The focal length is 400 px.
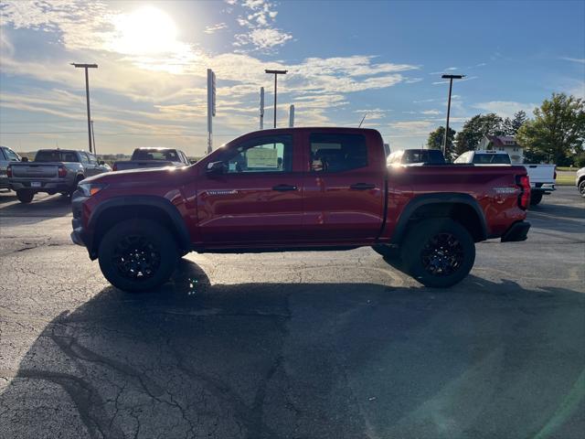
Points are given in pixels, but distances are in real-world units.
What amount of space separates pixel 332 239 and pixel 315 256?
1.73 meters

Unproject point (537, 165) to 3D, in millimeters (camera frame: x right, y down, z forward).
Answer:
(9098, -2024, 14742)

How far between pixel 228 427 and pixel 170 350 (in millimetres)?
1164

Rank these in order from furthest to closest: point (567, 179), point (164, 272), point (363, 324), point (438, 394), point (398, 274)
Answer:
point (567, 179) → point (398, 274) → point (164, 272) → point (363, 324) → point (438, 394)

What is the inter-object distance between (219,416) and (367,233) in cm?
308

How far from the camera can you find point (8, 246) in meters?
7.14

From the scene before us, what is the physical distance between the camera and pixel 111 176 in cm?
476

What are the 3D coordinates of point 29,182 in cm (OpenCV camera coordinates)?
(-867, -122, 1308)

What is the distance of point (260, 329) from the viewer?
380 cm

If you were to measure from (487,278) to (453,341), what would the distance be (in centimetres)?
237

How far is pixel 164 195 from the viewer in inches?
184

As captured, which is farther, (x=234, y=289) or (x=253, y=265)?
(x=253, y=265)

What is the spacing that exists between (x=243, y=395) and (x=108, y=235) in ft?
9.42

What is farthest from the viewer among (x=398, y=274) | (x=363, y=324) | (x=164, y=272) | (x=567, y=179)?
(x=567, y=179)

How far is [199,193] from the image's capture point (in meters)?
4.73

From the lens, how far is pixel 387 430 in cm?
242

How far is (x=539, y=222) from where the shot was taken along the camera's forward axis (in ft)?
35.7

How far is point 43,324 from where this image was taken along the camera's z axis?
12.7 ft

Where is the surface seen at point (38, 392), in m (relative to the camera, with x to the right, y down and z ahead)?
(-1.77, 1.21, 2.76)

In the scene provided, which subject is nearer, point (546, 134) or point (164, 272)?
point (164, 272)

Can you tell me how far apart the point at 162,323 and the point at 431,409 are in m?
2.60

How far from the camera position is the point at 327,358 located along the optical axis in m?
3.25
